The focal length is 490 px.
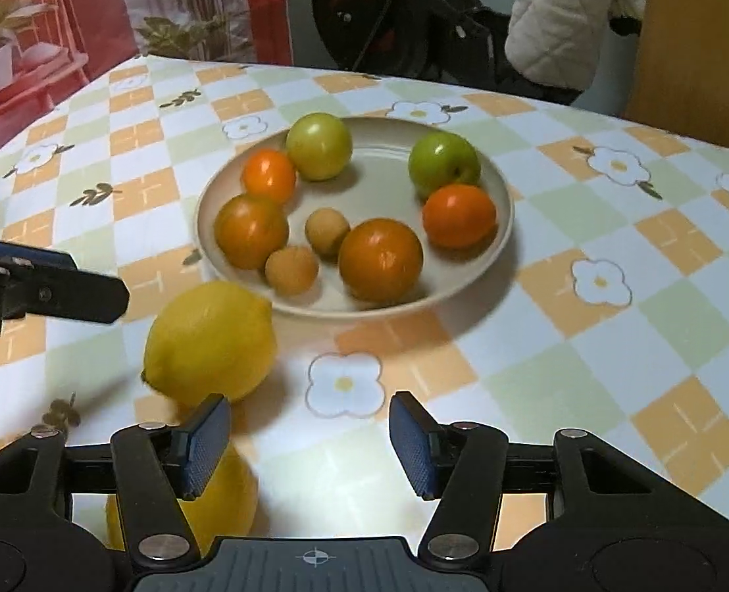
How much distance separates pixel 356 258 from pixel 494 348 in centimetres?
8.6

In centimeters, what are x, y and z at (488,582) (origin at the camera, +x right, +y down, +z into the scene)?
(1.6, 3.5, 5.2)

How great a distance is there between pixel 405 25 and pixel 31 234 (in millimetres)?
1106

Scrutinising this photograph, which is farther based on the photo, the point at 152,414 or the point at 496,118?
the point at 496,118

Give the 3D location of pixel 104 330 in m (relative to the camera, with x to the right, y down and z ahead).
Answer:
(-0.157, 0.022, 0.269)

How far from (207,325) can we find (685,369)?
25.2 cm

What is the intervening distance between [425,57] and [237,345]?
1.189 meters

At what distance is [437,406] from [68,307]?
16.7cm

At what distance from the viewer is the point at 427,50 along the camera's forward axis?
1.163 metres

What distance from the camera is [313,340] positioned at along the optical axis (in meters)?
0.259

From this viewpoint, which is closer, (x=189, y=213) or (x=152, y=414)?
(x=152, y=414)

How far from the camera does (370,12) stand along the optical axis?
1.180 metres

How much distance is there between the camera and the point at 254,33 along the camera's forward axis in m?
1.057

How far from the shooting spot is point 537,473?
0.088 meters

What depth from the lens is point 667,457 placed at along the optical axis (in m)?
0.198

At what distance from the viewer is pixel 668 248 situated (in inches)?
11.51

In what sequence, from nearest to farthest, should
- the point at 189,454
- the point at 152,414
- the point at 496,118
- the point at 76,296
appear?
the point at 189,454 → the point at 76,296 → the point at 152,414 → the point at 496,118

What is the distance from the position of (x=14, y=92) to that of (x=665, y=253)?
1101 mm

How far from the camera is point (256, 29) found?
1055 millimetres

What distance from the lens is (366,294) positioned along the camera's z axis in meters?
0.253

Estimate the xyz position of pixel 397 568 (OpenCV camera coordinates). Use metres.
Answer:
(0.005, 0.033, 0.054)

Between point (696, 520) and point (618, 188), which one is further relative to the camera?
point (618, 188)

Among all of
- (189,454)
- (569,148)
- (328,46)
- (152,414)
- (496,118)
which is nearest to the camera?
(189,454)
